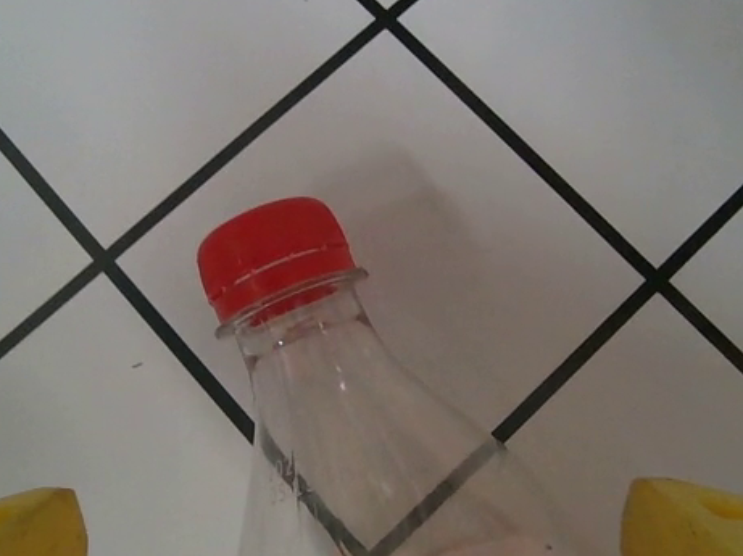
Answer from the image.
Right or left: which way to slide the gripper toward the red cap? left
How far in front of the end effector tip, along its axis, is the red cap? about 4.4 cm
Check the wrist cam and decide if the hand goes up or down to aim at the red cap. up
